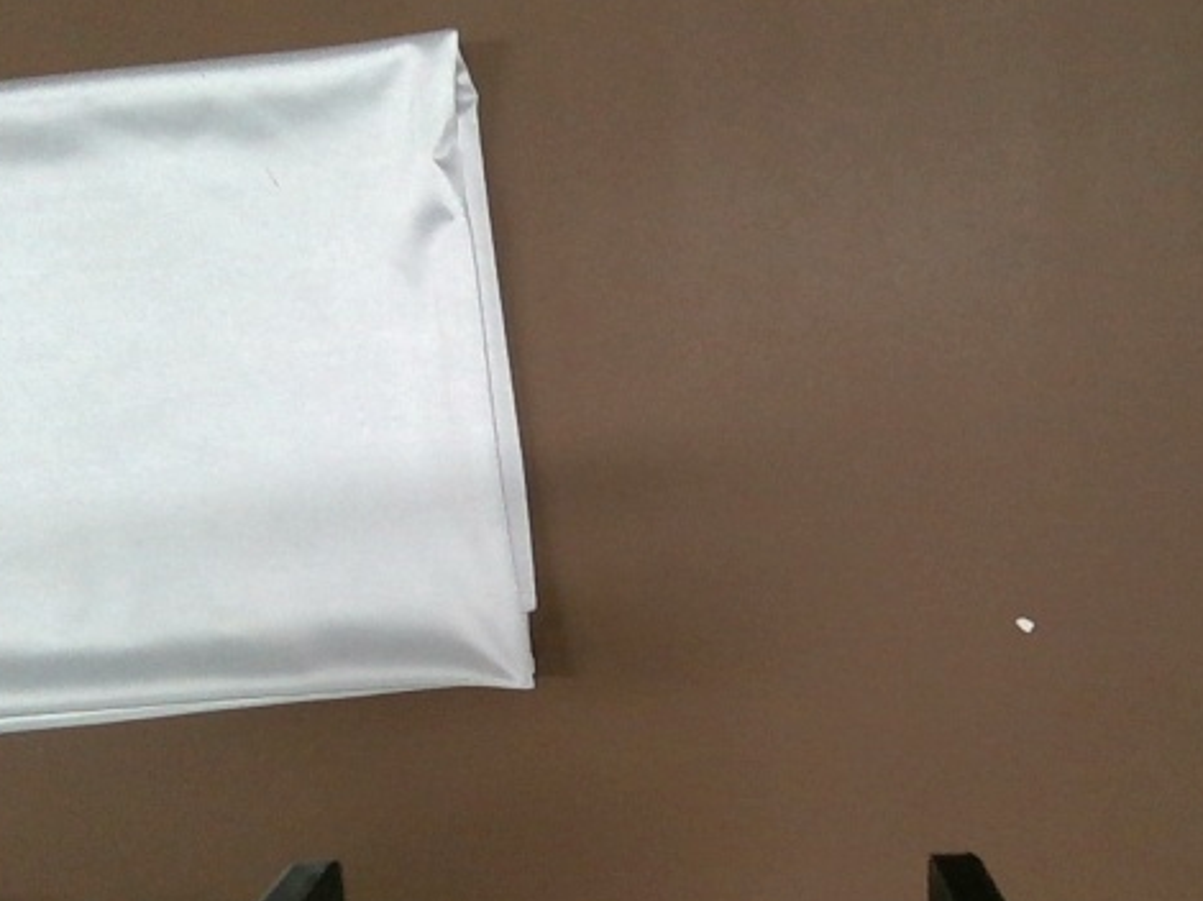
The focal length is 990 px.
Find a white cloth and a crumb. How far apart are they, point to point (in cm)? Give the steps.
White cloth: at (190, 377), depth ≈ 53.6 cm
Crumb: at (1027, 625), depth ≈ 56.1 cm
Offset across the image ≈ 48.3 cm
Depth offset = 56.1 - 53.6 = 2.5 cm
Straight-line distance = √(offset across the image² + depth offset²) = √(48.3² + 2.5²) = 48.4 cm
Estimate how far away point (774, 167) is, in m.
0.523
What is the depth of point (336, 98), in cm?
50.7
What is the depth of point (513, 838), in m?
0.584
